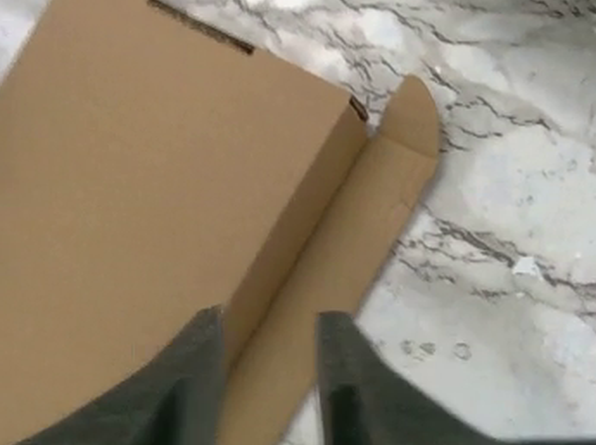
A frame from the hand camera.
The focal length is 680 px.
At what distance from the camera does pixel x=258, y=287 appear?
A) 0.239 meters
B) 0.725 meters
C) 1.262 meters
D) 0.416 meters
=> A)
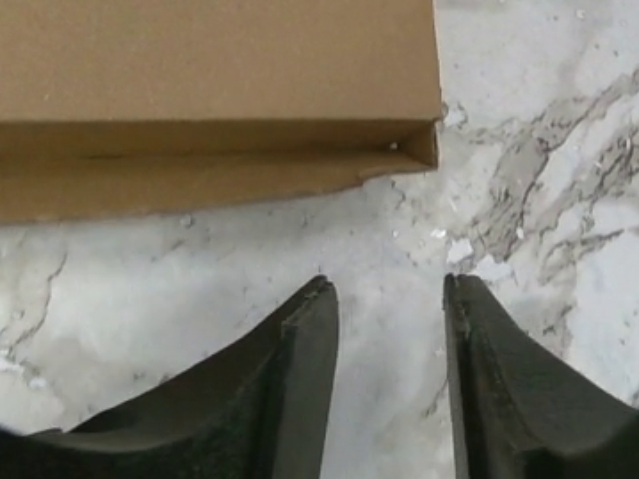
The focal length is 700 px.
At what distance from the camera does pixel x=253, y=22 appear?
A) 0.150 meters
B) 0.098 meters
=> A)
